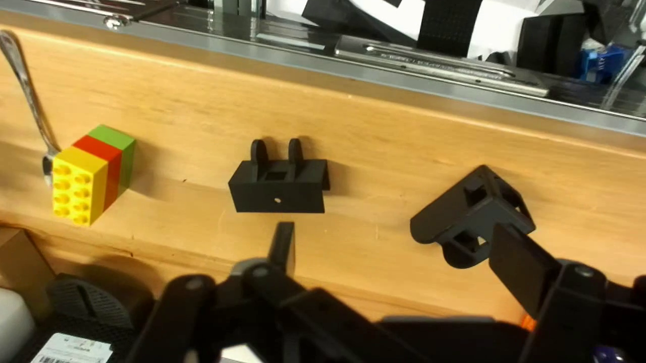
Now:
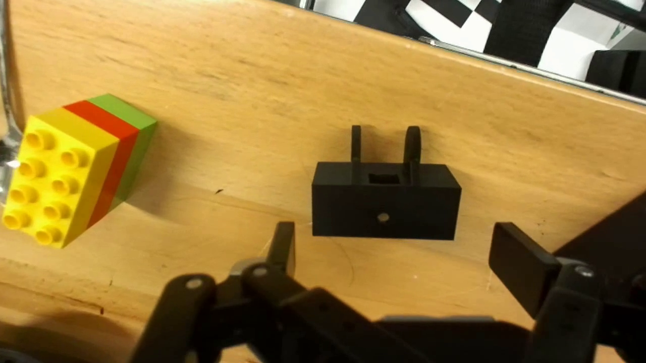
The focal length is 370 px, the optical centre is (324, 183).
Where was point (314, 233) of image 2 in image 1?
[237, 211]
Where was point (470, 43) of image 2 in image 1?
[406, 21]
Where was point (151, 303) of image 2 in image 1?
[159, 249]
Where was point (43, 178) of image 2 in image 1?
[69, 189]
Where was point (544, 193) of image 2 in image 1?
[398, 175]
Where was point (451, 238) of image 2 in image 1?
[324, 212]
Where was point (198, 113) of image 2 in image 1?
[158, 133]
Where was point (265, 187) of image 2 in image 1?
[212, 177]
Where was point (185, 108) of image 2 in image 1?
[150, 131]
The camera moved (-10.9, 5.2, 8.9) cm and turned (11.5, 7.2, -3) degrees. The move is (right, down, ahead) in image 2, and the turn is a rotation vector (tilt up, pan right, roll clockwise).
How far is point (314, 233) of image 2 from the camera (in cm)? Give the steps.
Same point in image 1: (237, 211)
Lens distortion: small
Corrected for the turn = (237, 211) rotated by (-11.5, -7.2, 3) degrees = (178, 284)
Parallax in x = 178 − 314 = -136 px
Pixels from centre = 178 − 324 = -146 px
Depth = (focal length × move right − pixels from centre × move ahead) ÷ parallax = (370 × (-10.9) − (-146) × 8.9) ÷ (-136) = (-4033 − (-1299.4)) ÷ (-136) = -2733.6 ÷ (-136) = 20.1 cm
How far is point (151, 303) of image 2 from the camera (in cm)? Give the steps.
Same point in image 1: (159, 249)
Lens distortion: small
Corrected for the turn = (159, 249) rotated by (-11.5, -7.2, 3) degrees = (82, 326)
Parallax in x = 82 − 151 = -69 px
Pixels from centre = 82 − 324 = -242 px
Depth = (focal length × move right − pixels from centre × move ahead) ÷ parallax = (370 × (-10.9) − (-242) × 8.9) ÷ (-69) = (-4033 − (-2153.8)) ÷ (-69) = -1879.2 ÷ (-69) = 27.2 cm
